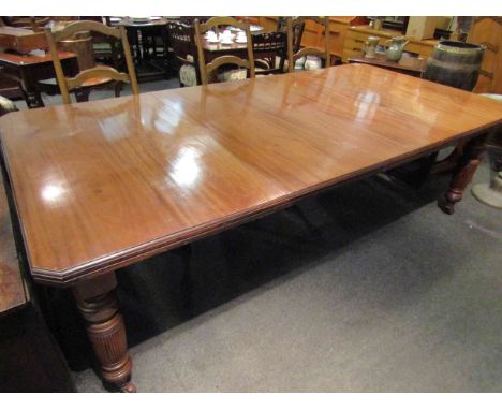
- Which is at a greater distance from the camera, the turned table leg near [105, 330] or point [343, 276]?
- point [343, 276]
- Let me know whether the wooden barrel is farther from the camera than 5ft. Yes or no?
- yes
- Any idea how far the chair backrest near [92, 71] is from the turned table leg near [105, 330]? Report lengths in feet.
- about 5.3ft
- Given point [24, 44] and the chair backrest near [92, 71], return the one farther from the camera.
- point [24, 44]
